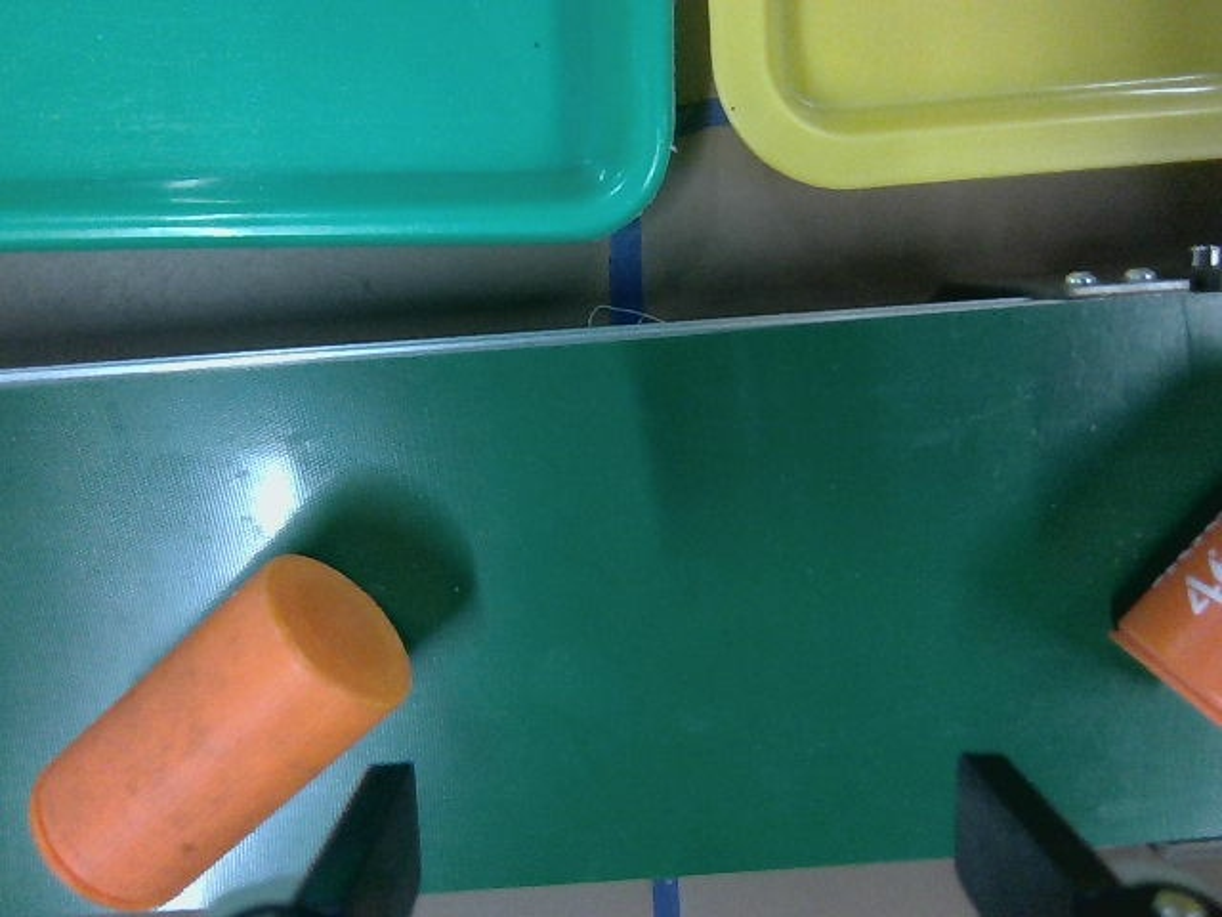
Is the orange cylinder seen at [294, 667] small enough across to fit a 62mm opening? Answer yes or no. Yes.
